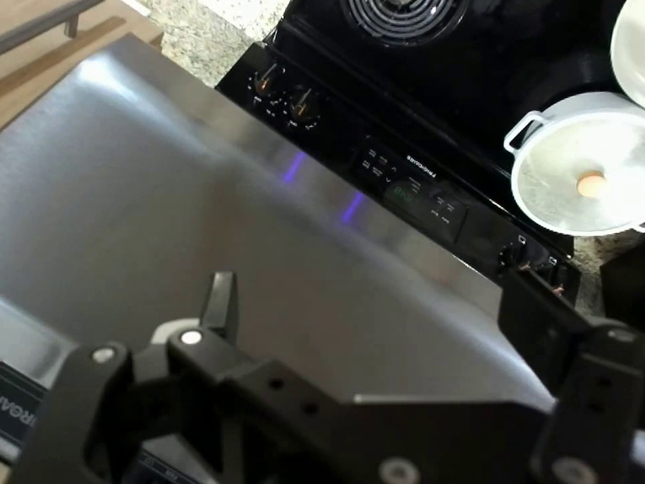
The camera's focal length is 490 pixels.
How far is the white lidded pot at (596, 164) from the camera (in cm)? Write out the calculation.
Actual span ≈ 25.3 cm
Opposite edges: (584, 93), (607, 234)
Apparent span = √((607 - 584)² + (234 - 93)²) = 143 px
Distance = focal length × actual span / apparent span = 490 × 25.3 / 143 = 86.7 cm
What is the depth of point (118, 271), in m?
0.26
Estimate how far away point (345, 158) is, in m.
0.87
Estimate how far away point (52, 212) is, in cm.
25.3
